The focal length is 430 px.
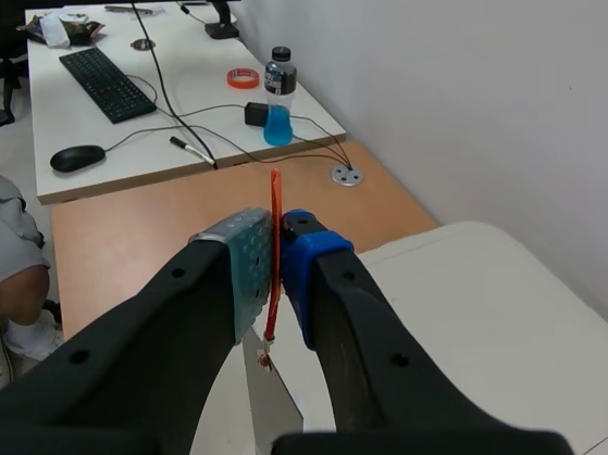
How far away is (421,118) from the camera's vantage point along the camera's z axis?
0.84m

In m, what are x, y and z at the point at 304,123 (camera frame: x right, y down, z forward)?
(0.000, -0.268, 1.088)

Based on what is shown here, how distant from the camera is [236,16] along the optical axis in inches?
62.34

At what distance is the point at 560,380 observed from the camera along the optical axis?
0.41 m

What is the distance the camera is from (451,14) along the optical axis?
69.8 centimetres

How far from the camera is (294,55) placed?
1.25 meters

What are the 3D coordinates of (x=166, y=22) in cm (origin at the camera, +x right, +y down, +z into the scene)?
(-48.7, -73.1, 149.6)

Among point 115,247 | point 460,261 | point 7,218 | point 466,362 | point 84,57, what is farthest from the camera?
point 84,57

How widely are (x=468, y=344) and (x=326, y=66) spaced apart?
0.87 metres

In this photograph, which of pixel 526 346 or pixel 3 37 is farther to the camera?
pixel 3 37

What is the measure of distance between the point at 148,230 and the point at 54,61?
782 millimetres

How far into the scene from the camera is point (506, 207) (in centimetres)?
71.4

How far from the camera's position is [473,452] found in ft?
0.14

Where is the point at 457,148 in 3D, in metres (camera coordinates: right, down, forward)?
(0.284, -0.147, 0.775)

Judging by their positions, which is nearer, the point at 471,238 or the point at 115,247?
the point at 471,238

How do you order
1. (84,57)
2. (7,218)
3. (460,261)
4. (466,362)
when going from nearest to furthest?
(466,362)
(460,261)
(7,218)
(84,57)

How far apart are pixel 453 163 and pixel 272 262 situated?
743mm

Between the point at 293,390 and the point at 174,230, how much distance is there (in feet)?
1.65

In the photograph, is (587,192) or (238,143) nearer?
(587,192)

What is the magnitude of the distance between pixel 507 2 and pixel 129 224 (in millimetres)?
740

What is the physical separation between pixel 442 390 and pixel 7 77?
9.520 ft

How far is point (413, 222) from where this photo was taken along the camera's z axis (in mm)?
880

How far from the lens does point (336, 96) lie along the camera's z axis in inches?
43.43
